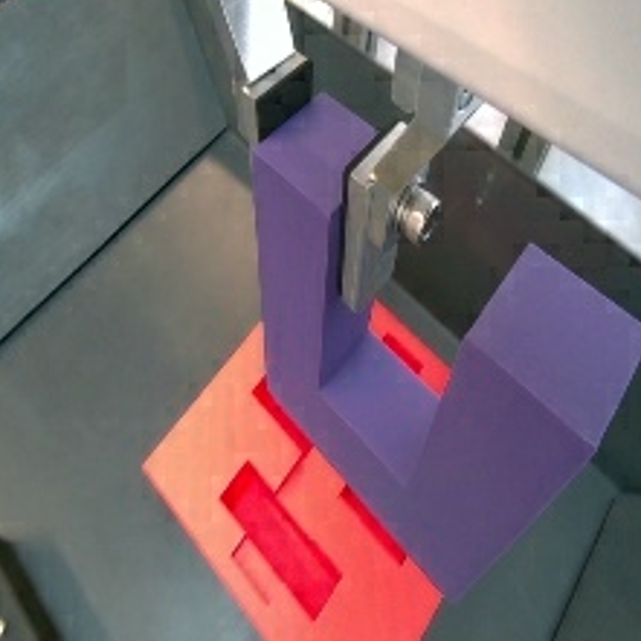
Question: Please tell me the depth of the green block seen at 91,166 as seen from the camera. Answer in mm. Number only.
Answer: Not in this picture.

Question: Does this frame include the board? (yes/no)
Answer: Yes.

